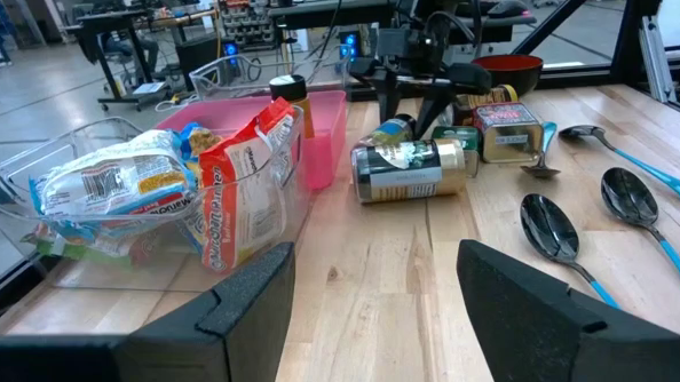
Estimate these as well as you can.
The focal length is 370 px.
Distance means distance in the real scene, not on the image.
### Please compute the straight-line distance between pixel [678, 220] and pixel [621, 292].
Around 124 millimeters, point to point.

### What's the camera depth reading for pixel [527, 356]?
73 millimeters, roughly.

### How far away does pixel [547, 256] sit from the point where this was shot?
About 294 millimeters from the camera.

### Check whether the distance from the camera to pixel [397, 227] is below 600 millimeters. Reply YES or NO.
YES

### Find which of pixel [678, 220] and pixel [621, 292] lies farther from the camera.
The more distant is pixel [678, 220].

